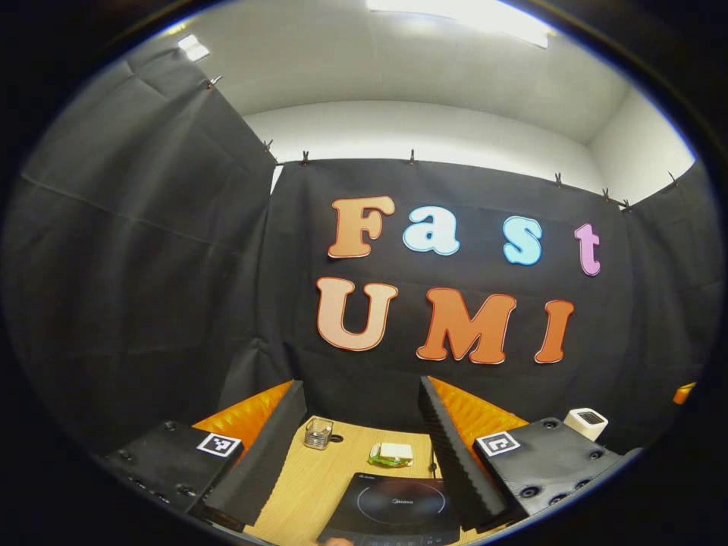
At what distance from the camera does the point at x=185, y=160 appear? Spell it out.
twenty inches

Is the point at x=501, y=152 nearer the camera than the point at x=349, y=388, or is it the reverse?
the point at x=349, y=388

the depth at the point at x=171, y=208? Spell it out.
twenty inches

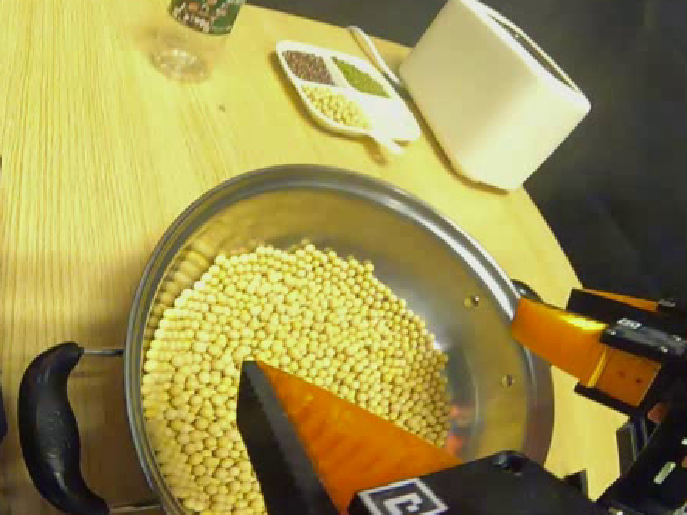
At what distance from the camera does the steel pot at x=332, y=349 appear? Spell it out.
twelve inches

Is the bench at x=53, y=117 nearer the camera than the point at x=224, y=165, or is it the reverse?
the bench at x=53, y=117

the depth at the point at x=219, y=65? Spell it out.
eighteen inches

